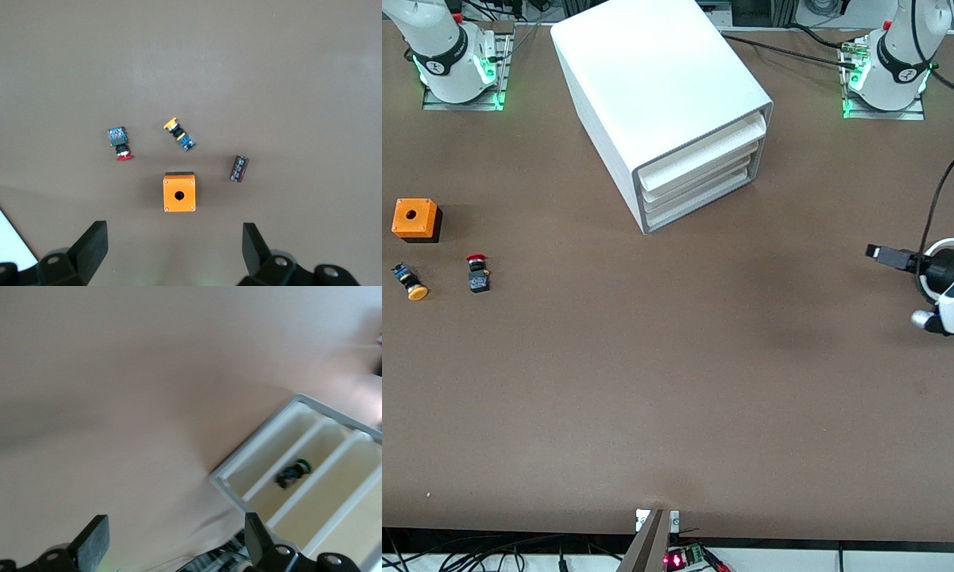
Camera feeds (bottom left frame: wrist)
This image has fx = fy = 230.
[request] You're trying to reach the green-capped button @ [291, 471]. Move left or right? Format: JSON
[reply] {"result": "right"}
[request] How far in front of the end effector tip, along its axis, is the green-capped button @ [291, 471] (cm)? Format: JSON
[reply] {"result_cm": 33.4}
